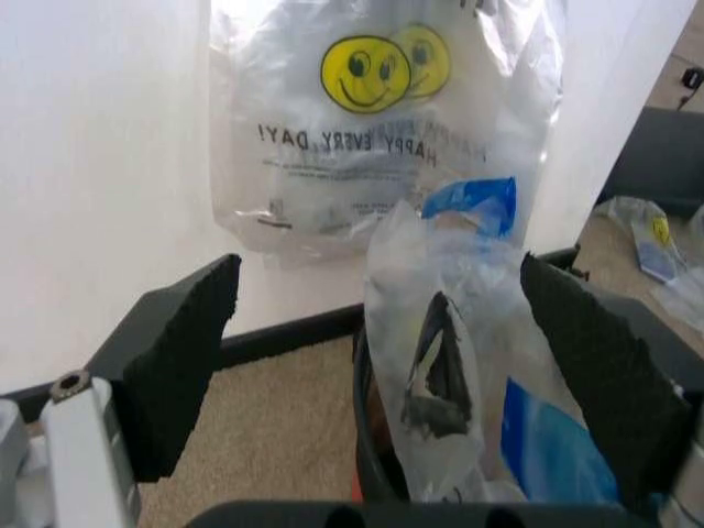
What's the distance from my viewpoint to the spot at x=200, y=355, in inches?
Its depth is about 3.9 in.
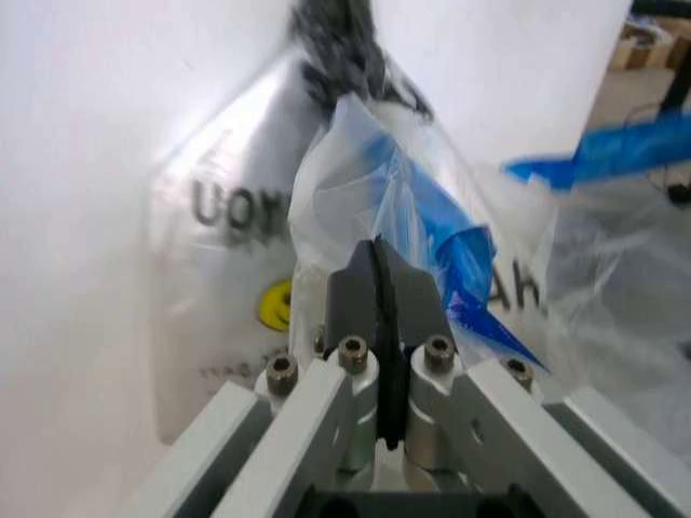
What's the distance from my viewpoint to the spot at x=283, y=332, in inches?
Its depth is about 15.6 in.
